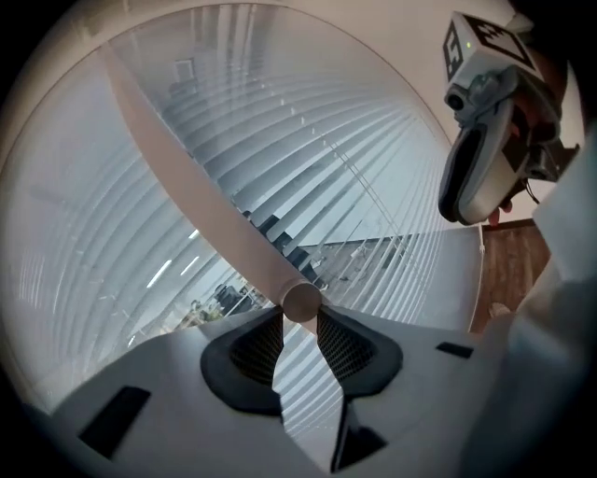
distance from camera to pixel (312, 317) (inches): 3.8
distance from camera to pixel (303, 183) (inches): 6.4
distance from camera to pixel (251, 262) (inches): 4.0
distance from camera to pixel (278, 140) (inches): 6.1
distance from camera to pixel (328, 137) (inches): 7.1
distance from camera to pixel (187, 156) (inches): 3.7
